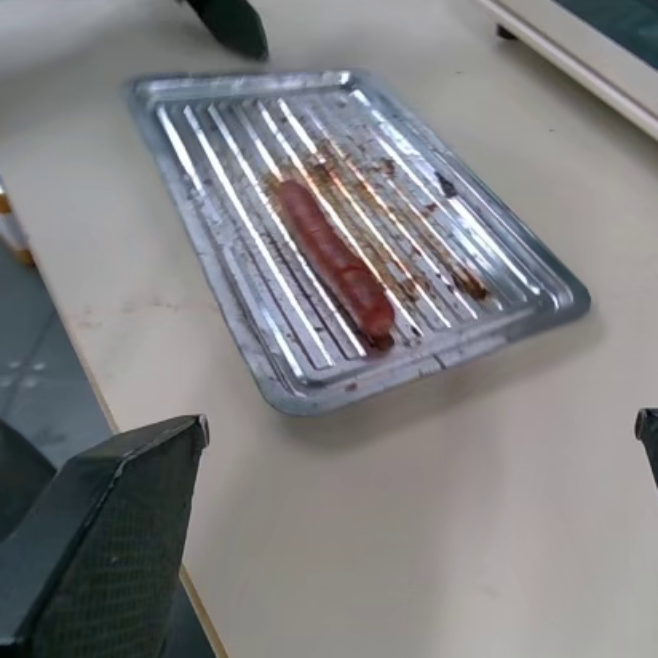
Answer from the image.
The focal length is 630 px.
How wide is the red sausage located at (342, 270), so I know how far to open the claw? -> 1.7 centimetres
